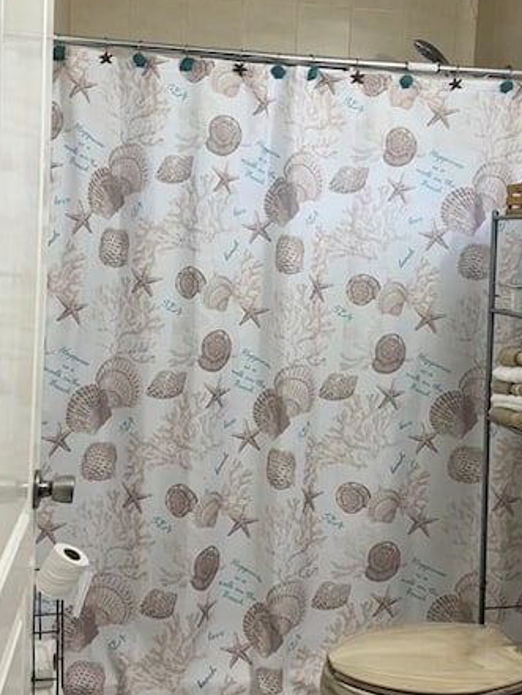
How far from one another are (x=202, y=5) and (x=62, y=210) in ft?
3.15

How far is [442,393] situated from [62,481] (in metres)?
1.37

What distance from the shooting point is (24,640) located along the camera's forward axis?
1449 mm

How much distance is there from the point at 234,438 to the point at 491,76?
1200mm

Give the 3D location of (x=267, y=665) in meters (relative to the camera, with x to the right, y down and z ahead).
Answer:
(0.02, 0.87, 2.63)

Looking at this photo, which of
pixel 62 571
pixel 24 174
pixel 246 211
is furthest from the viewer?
pixel 246 211

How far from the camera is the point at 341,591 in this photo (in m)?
2.63

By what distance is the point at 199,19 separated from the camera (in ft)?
9.59

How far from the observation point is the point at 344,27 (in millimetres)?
2967

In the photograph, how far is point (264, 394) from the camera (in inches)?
99.9

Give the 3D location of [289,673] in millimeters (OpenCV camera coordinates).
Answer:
(81, 894, 2647)

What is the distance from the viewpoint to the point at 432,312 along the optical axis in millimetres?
2542

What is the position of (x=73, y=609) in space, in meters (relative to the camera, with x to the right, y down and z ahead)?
(-0.47, 0.66, 2.46)

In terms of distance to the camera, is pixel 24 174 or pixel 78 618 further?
pixel 78 618

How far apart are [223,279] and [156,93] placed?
1.69 feet

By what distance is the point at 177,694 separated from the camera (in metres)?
2.61

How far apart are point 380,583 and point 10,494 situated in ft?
5.38

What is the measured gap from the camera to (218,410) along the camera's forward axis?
2.53 meters

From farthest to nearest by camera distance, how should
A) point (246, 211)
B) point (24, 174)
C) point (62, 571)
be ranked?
point (246, 211), point (62, 571), point (24, 174)

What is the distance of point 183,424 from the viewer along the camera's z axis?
2.52 metres

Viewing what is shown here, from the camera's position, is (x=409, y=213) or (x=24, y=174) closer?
(x=24, y=174)

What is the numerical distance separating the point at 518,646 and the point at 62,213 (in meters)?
1.52
